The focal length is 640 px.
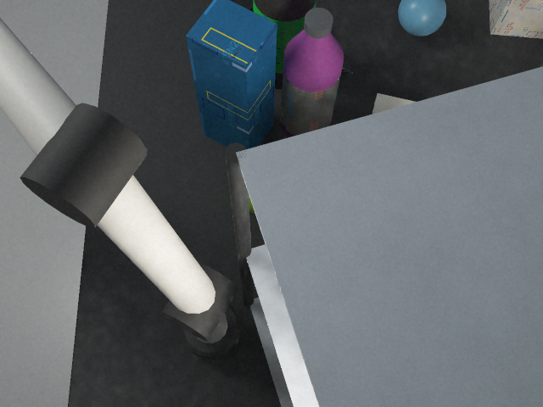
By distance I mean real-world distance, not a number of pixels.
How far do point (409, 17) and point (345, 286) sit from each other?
2.032 ft

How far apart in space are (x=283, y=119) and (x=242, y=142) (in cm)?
6.7

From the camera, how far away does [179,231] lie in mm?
813

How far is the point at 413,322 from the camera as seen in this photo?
35.7 cm

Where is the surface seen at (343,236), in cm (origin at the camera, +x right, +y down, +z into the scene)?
(4.2, 1.9, 37.6)

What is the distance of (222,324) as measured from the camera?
2.226ft

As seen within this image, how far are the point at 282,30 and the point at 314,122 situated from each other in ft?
0.393

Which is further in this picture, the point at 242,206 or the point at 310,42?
the point at 310,42

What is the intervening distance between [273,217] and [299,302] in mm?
53

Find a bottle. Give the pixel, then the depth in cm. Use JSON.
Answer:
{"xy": [310, 75], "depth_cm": 71.4}

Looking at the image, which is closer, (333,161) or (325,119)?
(333,161)

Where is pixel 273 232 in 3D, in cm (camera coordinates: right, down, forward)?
(0.1, 1.7, 37.6)

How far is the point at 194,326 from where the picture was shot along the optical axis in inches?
23.03

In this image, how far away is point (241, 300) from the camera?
30.77 inches

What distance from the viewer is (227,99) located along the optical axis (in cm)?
73.2

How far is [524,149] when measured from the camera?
0.398 meters

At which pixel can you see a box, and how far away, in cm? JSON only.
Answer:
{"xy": [234, 73], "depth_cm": 67.1}

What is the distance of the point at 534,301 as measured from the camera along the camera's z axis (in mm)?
363

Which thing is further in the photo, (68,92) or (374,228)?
(68,92)
